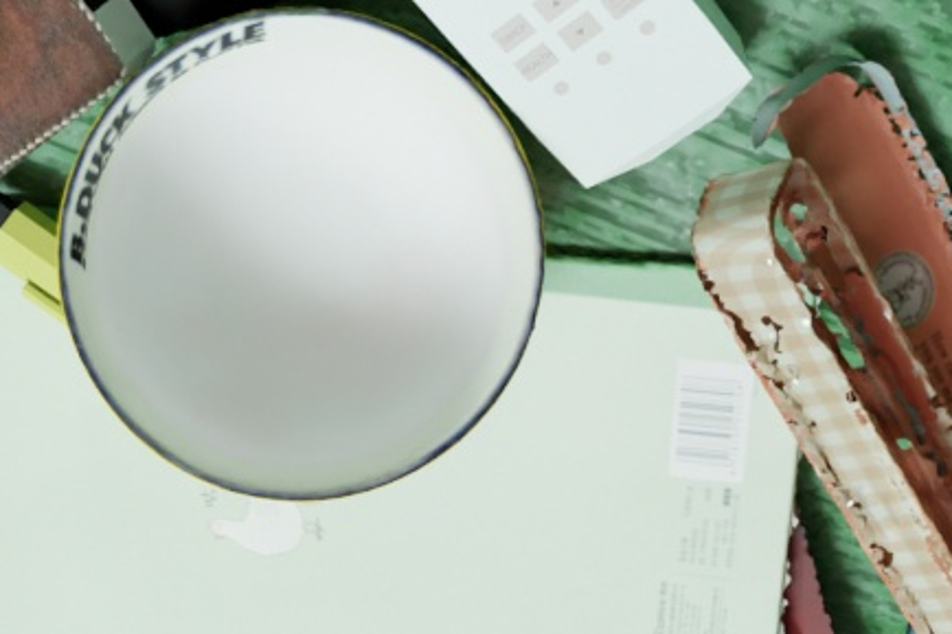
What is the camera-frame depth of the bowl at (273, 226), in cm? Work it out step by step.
Edge pixels: (301, 10), (301, 501)
Actual size parallel to the image plane ≈ 12.4 cm
Size in pixels = 501 - 10 = 491 px
Focal length ≈ 2010 px
Depth = focal length * actual size / size in pixels = 2010 * 12.4 / 491 = 50.8 cm
